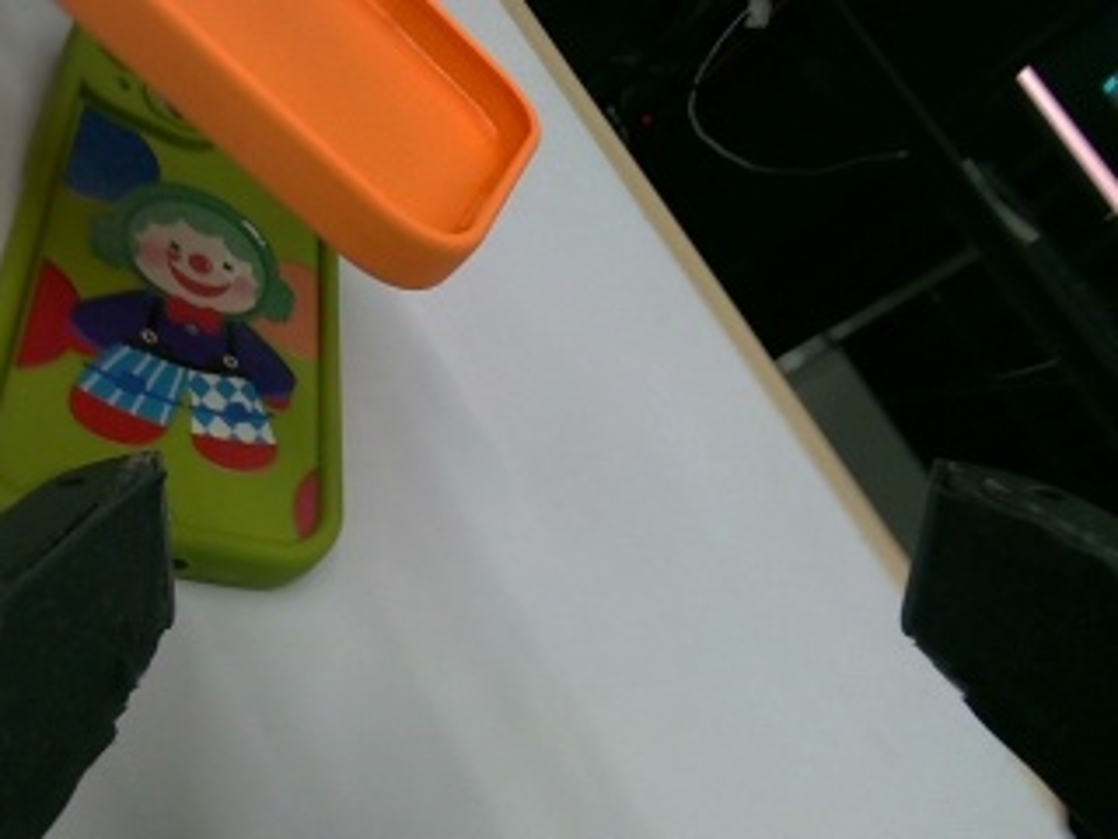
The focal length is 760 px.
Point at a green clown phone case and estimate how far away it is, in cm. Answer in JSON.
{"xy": [155, 347], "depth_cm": 16.1}
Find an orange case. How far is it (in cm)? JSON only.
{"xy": [351, 96], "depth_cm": 13.9}
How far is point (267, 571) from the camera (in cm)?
15.6
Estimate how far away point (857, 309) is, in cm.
146.9
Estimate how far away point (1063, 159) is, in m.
1.04
